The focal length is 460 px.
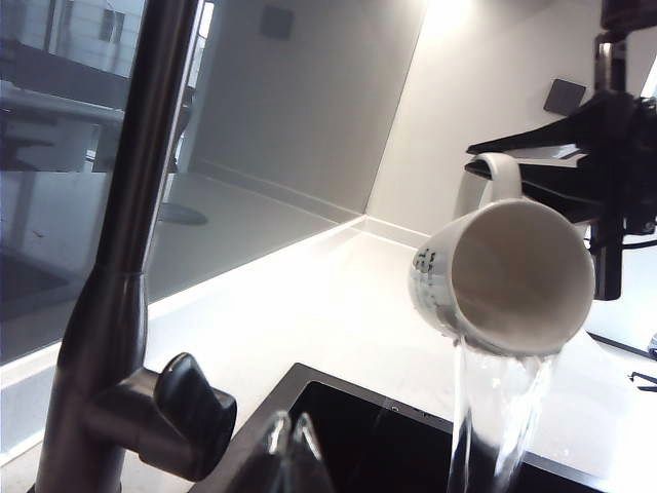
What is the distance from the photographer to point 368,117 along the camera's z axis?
3.648 feet

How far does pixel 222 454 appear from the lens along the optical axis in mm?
240

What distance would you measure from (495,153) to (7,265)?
30.8 cm

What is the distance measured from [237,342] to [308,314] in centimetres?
16.4

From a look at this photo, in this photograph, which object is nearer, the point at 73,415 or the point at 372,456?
the point at 73,415

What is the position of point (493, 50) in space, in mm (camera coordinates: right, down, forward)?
(442, -557, 1327)

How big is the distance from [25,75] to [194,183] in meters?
0.23

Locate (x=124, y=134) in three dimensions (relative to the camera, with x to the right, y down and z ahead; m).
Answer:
(-0.098, -0.052, 0.215)

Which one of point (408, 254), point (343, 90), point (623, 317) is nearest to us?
point (343, 90)

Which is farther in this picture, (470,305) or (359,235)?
(359,235)

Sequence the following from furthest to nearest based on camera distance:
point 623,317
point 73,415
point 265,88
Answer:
point 623,317 → point 265,88 → point 73,415

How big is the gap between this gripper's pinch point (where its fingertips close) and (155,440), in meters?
0.16

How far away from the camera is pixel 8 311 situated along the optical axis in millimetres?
288

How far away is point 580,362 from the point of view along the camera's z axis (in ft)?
2.71

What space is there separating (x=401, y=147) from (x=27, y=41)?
4.137 ft

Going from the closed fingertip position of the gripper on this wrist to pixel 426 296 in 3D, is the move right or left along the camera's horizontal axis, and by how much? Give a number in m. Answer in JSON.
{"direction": "right", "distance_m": 0.067}

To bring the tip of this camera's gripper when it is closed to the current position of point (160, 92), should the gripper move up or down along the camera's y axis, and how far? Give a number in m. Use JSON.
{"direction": "up", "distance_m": 0.108}

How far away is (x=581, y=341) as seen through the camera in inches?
38.18

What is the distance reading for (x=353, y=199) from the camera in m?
1.25

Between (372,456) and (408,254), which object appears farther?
(408,254)

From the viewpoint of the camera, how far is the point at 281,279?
0.76m

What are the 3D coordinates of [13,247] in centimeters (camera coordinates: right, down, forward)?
(-19.2, 0.0, 27.8)

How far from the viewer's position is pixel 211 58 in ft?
1.45

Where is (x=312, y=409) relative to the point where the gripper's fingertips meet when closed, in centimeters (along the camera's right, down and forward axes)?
(-1.5, 12.1, 36.5)

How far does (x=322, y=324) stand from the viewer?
65.7cm

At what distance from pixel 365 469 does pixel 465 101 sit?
3.874ft

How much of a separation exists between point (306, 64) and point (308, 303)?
354 mm
